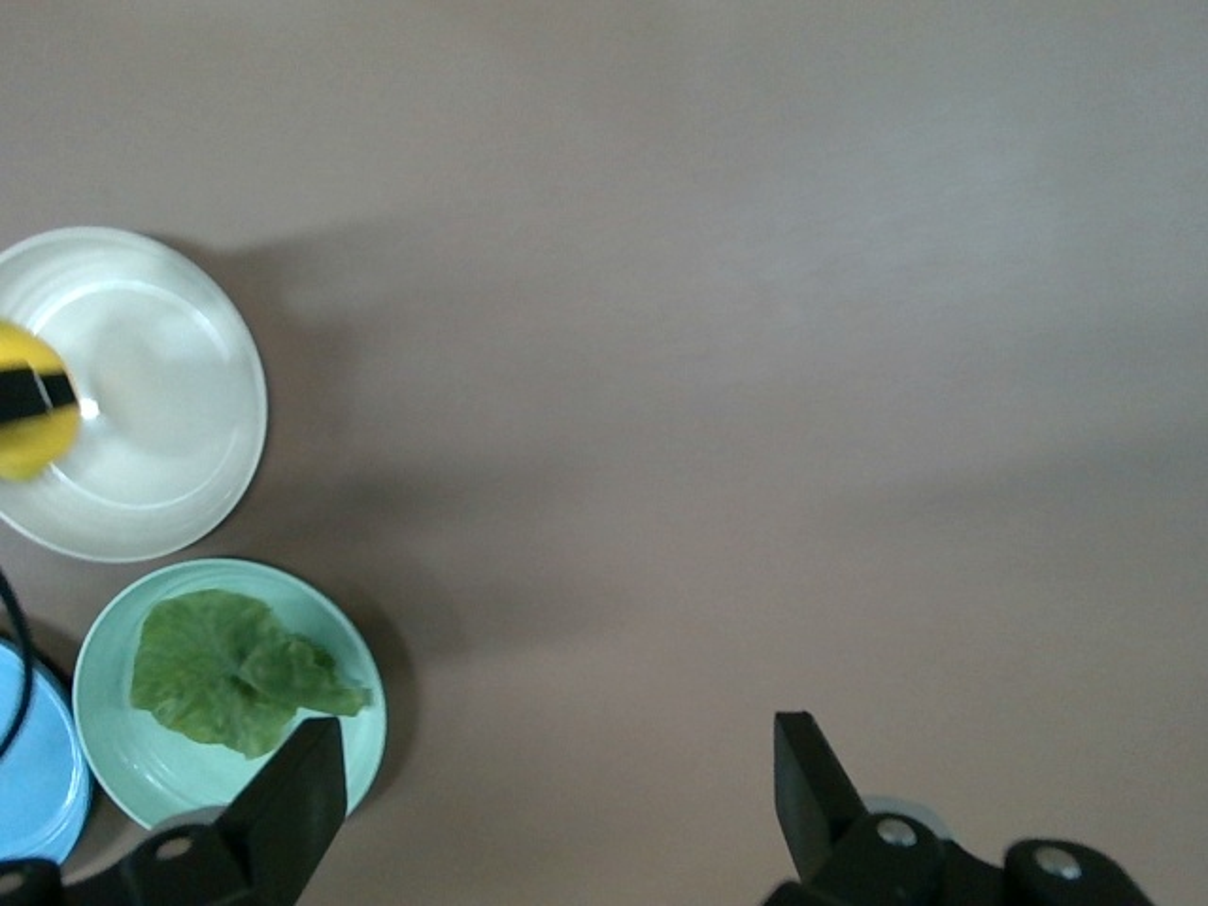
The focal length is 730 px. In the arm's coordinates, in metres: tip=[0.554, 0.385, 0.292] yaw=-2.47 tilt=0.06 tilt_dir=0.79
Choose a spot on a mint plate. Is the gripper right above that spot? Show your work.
Mint plate: pixel (134, 786)
Spot straight below the gripper: (614, 495)
Offset right in the picture ≈ -0.299 m
Offset up in the picture ≈ -0.176 m
Picture right, in the arm's axes = (cos(yaw), sin(yaw)) = (cos(-2.47), sin(-2.47)) = (-0.783, -0.622)
Picture up, in the arm's axes = (-sin(yaw), cos(yaw)) = (0.622, -0.783)
Move = offset right * picture right + offset up * picture up = -0.299 * (-0.783, -0.622) + (-0.176) * (0.622, -0.783) = (0.125, 0.324) m
Target = tip + move = (0.554, 0.385) + (0.125, 0.324) = (0.679, 0.709) m
Length of the move = sqrt(0.125^2 + 0.324^2) = 0.347 m
Lined up (within 0.02 m)? 0.347 >= 0.02, so no
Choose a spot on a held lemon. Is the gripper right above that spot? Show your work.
Held lemon: pixel (23, 433)
Spot straight below the gripper: (614, 495)
Offset right in the picture ≈ -0.305 m
Offset up in the picture ≈ 0.049 m
Picture right, in the arm's axes = (cos(yaw), sin(yaw)) = (cos(-2.47), sin(-2.47)) = (-0.783, -0.622)
Picture up, in the arm's axes = (-sin(yaw), cos(yaw)) = (0.622, -0.783)
Move = offset right * picture right + offset up * picture up = -0.305 * (-0.783, -0.622) + 0.049 * (0.622, -0.783) = (0.269, 0.151) m
Target = tip + move = (0.554, 0.385) + (0.269, 0.151) = (0.823, 0.536) m
Length of the move = sqrt(0.269^2 + 0.151^2) = 0.308 m
Lined up (within 0.02 m)? 0.308 >= 0.02, so no
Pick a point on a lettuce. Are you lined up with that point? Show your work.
Lettuce: pixel (227, 671)
Spot straight below the gripper: (614, 495)
Offset right in the picture ≈ -0.233 m
Offset up in the picture ≈ -0.101 m
Picture right, in the arm's axes = (cos(yaw), sin(yaw)) = (cos(-2.47), sin(-2.47)) = (-0.783, -0.622)
Picture up, in the arm's axes = (-sin(yaw), cos(yaw)) = (0.622, -0.783)
Move = offset right * picture right + offset up * picture up = -0.233 * (-0.783, -0.622) + (-0.101) * (0.622, -0.783) = (0.120, 0.224) m
Target = tip + move = (0.554, 0.385) + (0.120, 0.224) = (0.674, 0.609) m
Length of the move = sqrt(0.120^2 + 0.224^2) = 0.254 m
Lined up (within 0.02 m)? 0.254 >= 0.02, so no
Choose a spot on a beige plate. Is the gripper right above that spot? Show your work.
Beige plate: pixel (159, 406)
Spot straight below the gripper: (614, 495)
Offset right in the picture ≈ -0.275 m
Offset up in the picture ≈ 0.059 m
Picture right, in the arm's axes = (cos(yaw), sin(yaw)) = (cos(-2.47), sin(-2.47)) = (-0.783, -0.622)
Picture up, in the arm's axes = (-sin(yaw), cos(yaw)) = (0.622, -0.783)
Move = offset right * picture right + offset up * picture up = -0.275 * (-0.783, -0.622) + 0.059 * (0.622, -0.783) = (0.252, 0.125) m
Target = tip + move = (0.554, 0.385) + (0.252, 0.125) = (0.806, 0.510) m
Length of the move = sqrt(0.252^2 + 0.125^2) = 0.281 m
Lined up (within 0.02 m)? 0.281 >= 0.02, so no
